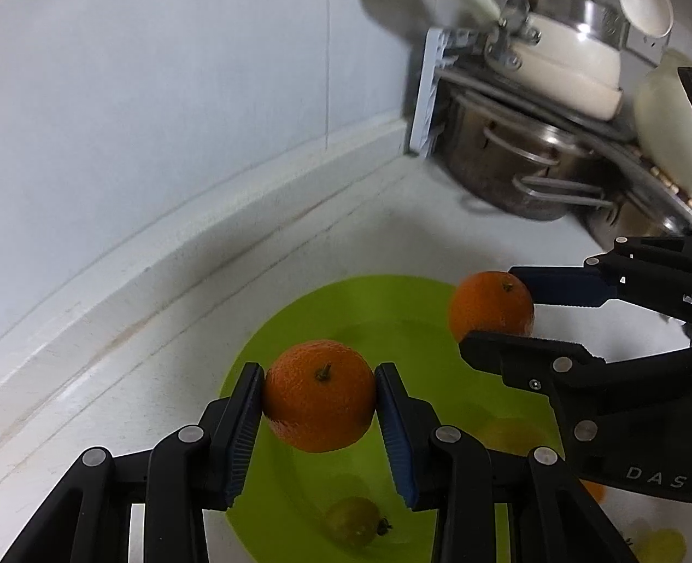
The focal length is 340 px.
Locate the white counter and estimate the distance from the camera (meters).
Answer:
(192,297), 0.242 meters

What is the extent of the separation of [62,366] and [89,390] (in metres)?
0.027

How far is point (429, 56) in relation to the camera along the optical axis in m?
0.285

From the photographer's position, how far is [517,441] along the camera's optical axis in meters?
0.139

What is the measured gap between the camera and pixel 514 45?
242mm

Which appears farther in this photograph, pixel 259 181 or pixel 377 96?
pixel 377 96

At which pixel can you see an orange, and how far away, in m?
(320, 394), 0.097 m

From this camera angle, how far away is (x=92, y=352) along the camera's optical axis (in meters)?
0.191

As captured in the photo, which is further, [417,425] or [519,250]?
[519,250]

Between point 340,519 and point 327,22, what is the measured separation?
33.2cm

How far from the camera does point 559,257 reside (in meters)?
0.304

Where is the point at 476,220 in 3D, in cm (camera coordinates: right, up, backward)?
(13.6, 6.2, -32.7)

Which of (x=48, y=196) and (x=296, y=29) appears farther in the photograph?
(x=296, y=29)

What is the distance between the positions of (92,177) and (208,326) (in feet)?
0.433

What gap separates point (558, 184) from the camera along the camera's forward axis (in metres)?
0.267

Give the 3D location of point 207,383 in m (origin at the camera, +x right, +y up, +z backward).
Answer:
(-0.089, -0.067, -0.200)

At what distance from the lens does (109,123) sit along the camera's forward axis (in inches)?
5.49

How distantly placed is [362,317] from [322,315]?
0.027 meters

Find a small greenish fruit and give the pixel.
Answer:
(352,520)

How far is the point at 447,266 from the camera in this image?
28.1cm
